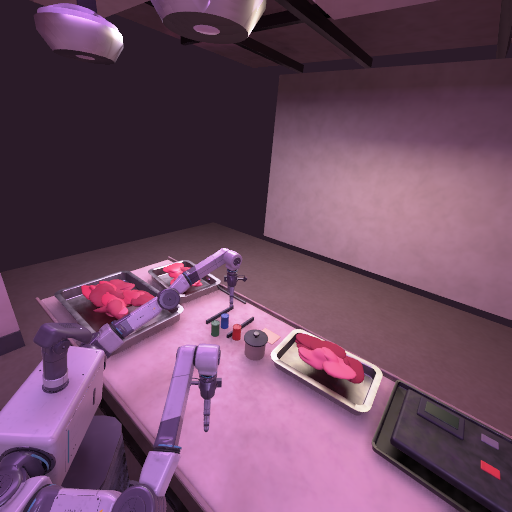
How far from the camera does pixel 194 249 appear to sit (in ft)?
16.59

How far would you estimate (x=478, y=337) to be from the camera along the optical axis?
329.9 centimetres

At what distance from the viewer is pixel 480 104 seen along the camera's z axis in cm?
334.5

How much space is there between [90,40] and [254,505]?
2.31 m

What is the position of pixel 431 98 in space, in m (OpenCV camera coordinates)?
(2.377, -2.133, 3.625)

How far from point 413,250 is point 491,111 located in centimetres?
198.7

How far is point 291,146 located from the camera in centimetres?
510.2

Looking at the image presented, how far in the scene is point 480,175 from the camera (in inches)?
138.65

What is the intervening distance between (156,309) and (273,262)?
12.091ft

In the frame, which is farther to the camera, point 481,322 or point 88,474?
point 481,322

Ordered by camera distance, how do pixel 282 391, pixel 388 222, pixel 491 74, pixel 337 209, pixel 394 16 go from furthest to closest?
pixel 337 209
pixel 388 222
pixel 491 74
pixel 394 16
pixel 282 391

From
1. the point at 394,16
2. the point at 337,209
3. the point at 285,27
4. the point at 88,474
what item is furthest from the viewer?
the point at 337,209

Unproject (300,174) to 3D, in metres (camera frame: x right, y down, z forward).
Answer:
(0.855, -1.565, 5.140)

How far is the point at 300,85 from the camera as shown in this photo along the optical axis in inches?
184.52

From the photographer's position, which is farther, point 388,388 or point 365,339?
point 365,339

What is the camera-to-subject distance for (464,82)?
133.17 inches

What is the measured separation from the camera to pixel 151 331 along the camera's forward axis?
164.3 cm

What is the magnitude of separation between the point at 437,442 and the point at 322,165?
4.44m

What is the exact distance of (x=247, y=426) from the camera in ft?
3.89

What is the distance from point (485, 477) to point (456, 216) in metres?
3.69

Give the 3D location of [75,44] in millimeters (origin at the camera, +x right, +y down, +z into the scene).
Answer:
(-990, -1160, 1468)

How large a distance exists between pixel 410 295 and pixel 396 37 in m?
3.29

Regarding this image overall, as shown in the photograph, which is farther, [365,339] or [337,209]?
[337,209]
